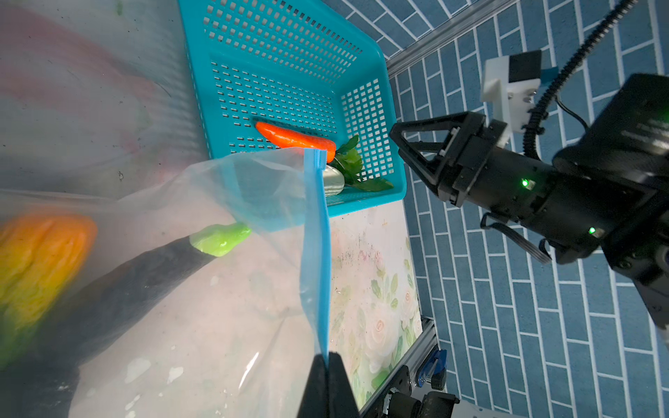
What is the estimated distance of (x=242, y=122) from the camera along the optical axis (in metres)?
0.319

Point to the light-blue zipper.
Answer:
(318,235)

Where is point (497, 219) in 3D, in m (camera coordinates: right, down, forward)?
(0.160, -0.007, 0.218)

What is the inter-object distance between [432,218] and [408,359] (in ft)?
1.225

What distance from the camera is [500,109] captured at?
0.222 metres

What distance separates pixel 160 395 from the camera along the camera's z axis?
227mm

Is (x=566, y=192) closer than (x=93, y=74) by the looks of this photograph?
Yes

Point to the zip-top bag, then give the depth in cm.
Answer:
(217, 326), 27.0 cm

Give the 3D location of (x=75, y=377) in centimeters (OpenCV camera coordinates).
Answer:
(-19.7, 10.8, 18.2)

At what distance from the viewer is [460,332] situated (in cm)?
69.7

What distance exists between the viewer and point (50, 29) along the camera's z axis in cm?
20.6

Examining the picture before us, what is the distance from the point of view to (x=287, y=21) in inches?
11.72

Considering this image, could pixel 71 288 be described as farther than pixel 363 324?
No

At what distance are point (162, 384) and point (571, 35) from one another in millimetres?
854

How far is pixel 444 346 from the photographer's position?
73.9 cm

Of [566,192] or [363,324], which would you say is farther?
[363,324]

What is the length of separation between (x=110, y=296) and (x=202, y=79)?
0.187 meters

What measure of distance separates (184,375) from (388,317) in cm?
44.1

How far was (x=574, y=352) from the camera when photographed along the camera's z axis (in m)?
0.532
